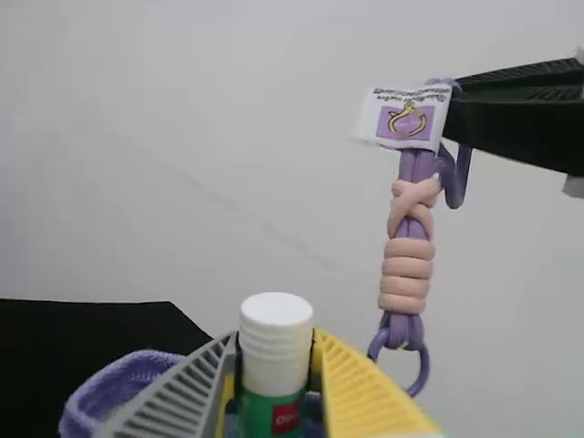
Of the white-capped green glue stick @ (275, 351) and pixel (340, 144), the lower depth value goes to the white-capped green glue stick @ (275, 351).
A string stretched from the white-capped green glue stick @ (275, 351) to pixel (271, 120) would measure 0.51 m.
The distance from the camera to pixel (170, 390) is 0.09 m.
